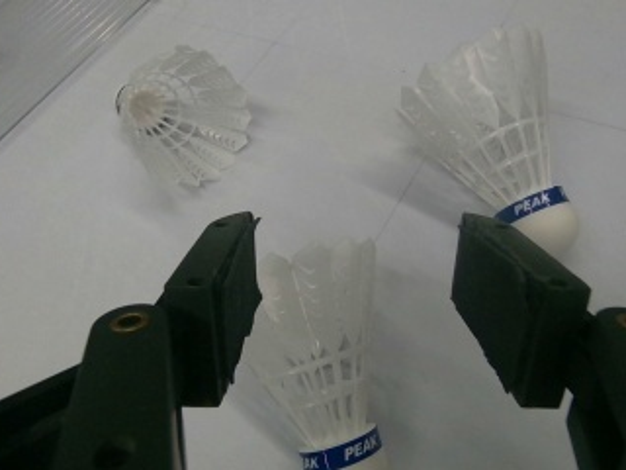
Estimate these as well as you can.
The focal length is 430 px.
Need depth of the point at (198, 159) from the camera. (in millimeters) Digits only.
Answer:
227
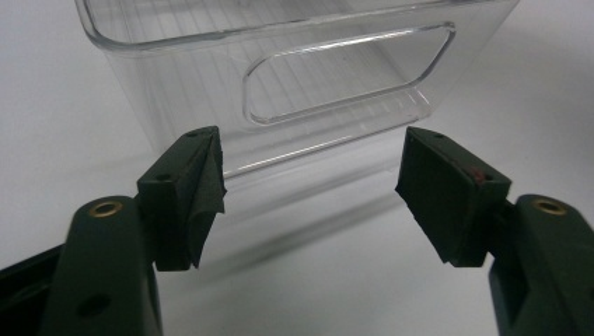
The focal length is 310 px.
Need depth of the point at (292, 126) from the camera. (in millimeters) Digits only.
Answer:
166
